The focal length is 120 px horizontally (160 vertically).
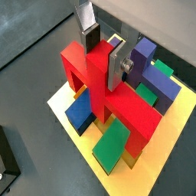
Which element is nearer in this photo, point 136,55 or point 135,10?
point 135,10

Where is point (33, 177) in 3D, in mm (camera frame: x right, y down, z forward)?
(-136, 129, 257)

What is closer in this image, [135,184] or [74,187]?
[135,184]

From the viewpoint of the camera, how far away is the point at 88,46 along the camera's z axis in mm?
136

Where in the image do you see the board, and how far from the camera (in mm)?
[164, 134], 220 mm

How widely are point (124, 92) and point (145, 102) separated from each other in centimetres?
2.7

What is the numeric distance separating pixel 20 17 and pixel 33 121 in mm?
279

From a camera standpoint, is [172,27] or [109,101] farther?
[109,101]

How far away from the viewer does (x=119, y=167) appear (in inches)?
8.02

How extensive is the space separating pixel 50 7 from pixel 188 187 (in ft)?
1.807

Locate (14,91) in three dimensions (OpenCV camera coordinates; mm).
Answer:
(-238, -14, 348)

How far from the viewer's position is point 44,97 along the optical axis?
0.333 m

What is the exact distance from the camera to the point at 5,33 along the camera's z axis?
1.249 ft

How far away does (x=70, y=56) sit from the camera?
18.5 cm

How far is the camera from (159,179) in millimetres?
240

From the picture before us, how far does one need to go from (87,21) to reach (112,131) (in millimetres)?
132

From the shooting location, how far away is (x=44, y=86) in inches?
13.66

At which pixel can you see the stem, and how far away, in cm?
[98,80], 14.3 cm

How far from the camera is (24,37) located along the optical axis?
40.2 cm
